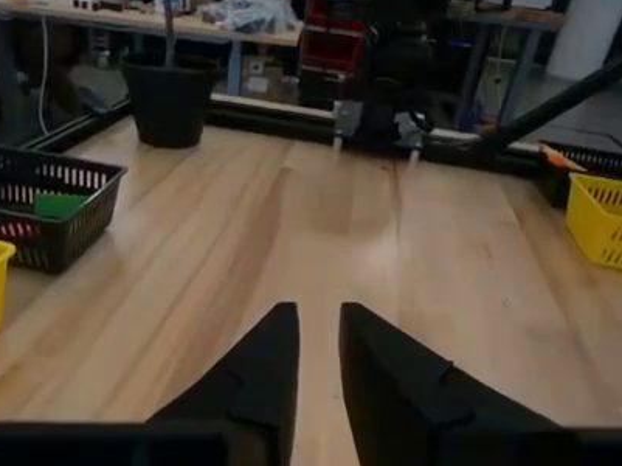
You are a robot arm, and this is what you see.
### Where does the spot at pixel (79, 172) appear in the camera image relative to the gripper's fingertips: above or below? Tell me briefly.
In the camera image, the spot at pixel (79, 172) is above the gripper's fingertips.

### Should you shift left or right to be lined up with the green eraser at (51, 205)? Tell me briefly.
left

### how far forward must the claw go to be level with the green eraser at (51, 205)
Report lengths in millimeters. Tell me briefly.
321 millimeters along the approach axis.

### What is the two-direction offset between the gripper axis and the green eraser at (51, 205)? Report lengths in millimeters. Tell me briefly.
Go 209 millimeters left and 62 millimeters down.

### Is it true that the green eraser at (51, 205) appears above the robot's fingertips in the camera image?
Yes.

